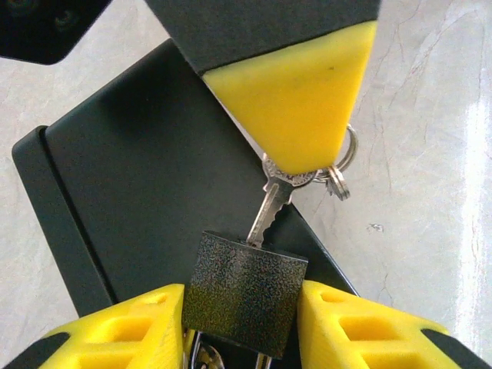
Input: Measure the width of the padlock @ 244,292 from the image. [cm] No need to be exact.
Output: roughly 3 cm
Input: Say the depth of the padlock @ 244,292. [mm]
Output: roughly 83 mm
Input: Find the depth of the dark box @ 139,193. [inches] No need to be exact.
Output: roughly 4 in
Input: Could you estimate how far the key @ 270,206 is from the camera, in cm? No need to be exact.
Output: roughly 10 cm
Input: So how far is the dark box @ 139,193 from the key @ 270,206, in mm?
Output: roughly 50 mm
